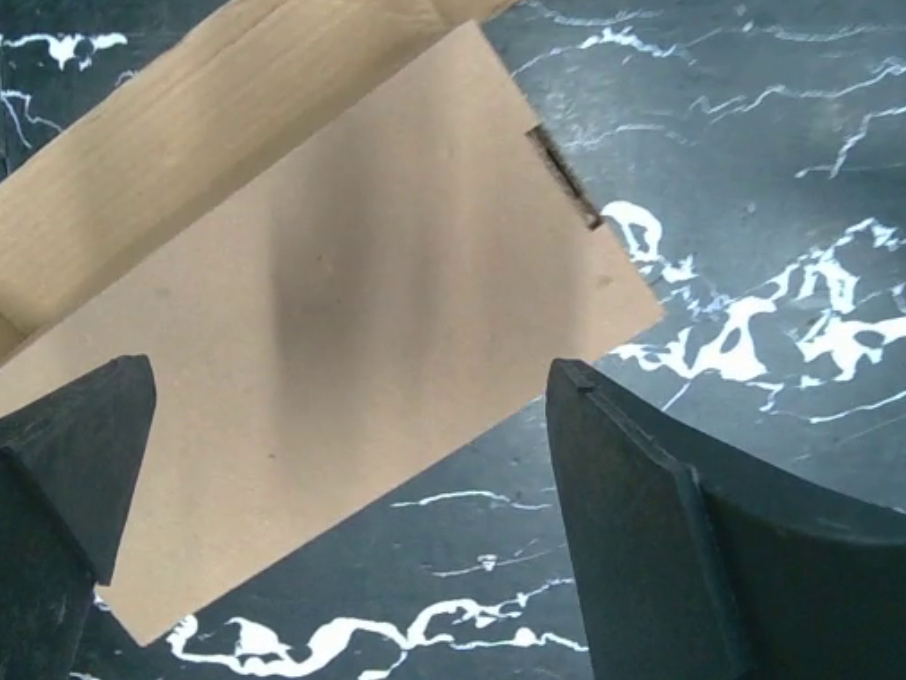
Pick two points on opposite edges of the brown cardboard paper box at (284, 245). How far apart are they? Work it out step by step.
Physical size ≈ 14.2 cm
Edge pixels: (163, 56), (426, 465)
Apparent size = √((426 - 163)² + (465 - 56)²) = 486 px
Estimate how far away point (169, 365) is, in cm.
21.2
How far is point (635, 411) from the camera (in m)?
0.11
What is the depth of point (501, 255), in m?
0.20
